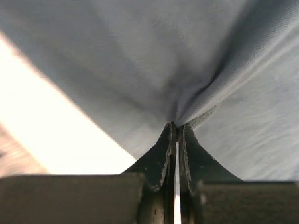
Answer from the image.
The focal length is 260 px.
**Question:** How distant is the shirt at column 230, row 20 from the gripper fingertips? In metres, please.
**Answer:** 0.064 meters

